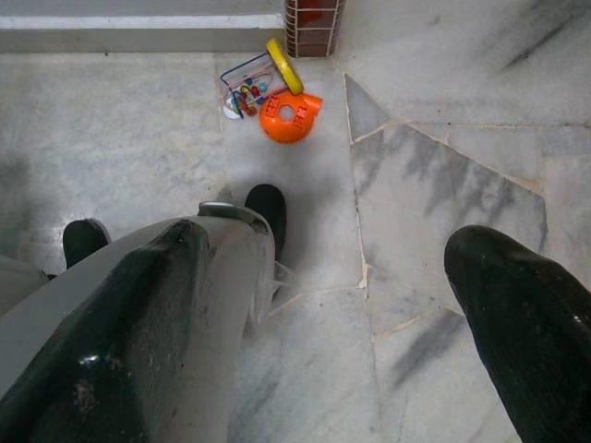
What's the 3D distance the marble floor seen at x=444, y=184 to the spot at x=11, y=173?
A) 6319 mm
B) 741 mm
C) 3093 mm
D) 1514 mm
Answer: B) 741 mm
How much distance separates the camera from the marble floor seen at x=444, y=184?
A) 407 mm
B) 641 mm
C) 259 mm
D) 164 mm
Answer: B) 641 mm
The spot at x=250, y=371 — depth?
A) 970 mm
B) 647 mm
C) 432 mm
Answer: B) 647 mm
